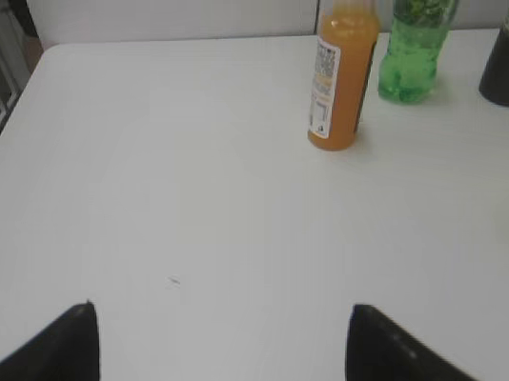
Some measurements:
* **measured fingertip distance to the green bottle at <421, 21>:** 441 millimetres
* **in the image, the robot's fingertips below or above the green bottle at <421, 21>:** below
